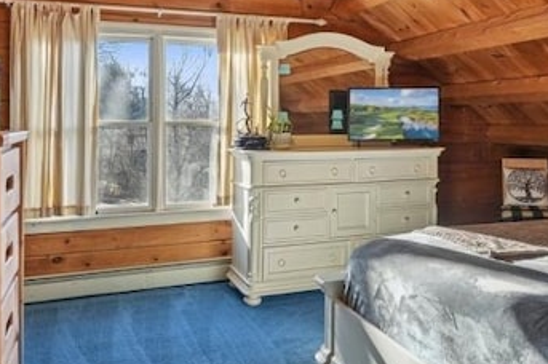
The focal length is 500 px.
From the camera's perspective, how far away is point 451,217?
471 centimetres

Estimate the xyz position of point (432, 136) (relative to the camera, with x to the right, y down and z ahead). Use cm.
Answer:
(124, -37, 402)

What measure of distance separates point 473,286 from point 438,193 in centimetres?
299

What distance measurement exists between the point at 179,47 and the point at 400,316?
2.68 m

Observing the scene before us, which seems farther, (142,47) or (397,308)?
(142,47)

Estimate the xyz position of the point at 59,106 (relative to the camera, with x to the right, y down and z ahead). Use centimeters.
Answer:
(-151, -54, 342)

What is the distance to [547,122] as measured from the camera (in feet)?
13.5

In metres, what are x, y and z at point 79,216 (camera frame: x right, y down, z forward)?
(-1.41, 0.24, 3.58)

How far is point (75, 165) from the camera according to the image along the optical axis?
3.53 metres

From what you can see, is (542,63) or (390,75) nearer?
(542,63)

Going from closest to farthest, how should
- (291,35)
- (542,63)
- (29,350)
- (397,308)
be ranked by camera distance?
(397,308), (29,350), (542,63), (291,35)

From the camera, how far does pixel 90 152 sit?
3.54 metres

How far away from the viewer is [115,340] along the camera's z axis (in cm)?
298

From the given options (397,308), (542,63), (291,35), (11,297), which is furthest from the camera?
(291,35)

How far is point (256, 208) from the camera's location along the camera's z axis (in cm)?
348

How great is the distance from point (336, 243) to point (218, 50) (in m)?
1.70

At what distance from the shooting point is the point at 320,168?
3.61 metres

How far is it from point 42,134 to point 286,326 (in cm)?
209

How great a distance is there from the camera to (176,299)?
367cm

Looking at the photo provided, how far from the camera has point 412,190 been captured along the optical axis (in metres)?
3.95

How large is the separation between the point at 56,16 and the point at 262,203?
6.36 ft

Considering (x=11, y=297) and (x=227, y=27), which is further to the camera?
(x=227, y=27)

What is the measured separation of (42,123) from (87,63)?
0.53 meters
